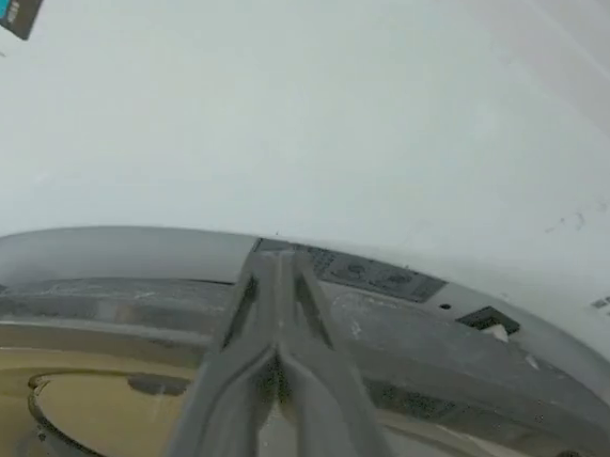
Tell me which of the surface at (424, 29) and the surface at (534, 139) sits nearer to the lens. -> surface at (424, 29)
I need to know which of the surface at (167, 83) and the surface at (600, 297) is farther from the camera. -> surface at (600, 297)
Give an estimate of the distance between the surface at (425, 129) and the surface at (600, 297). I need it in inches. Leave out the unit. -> 4
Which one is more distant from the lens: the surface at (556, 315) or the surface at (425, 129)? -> surface at (556, 315)
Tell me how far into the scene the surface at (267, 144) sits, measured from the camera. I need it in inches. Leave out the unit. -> 6
